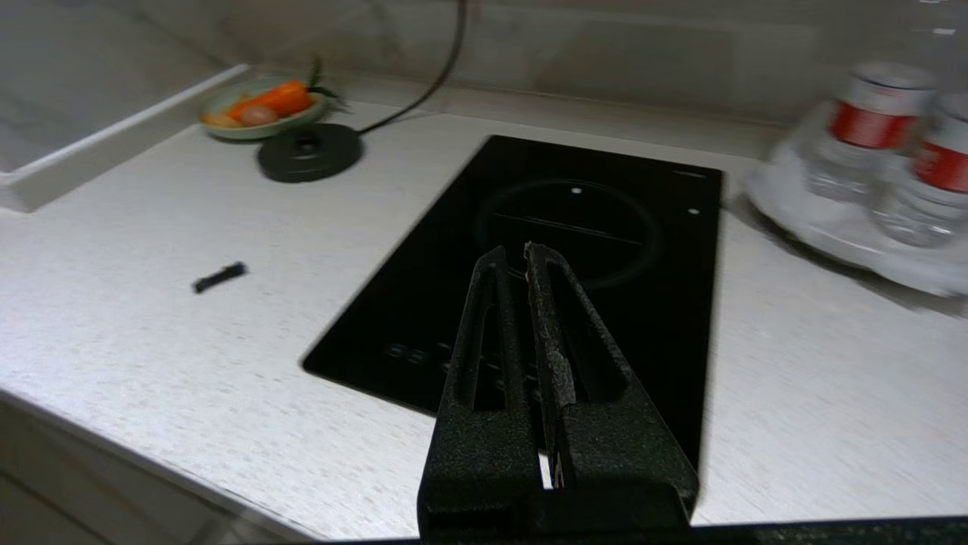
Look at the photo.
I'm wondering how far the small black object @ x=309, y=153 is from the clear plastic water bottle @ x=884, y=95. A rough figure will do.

around 63 cm

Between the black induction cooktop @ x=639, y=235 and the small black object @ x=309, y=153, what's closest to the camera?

the black induction cooktop

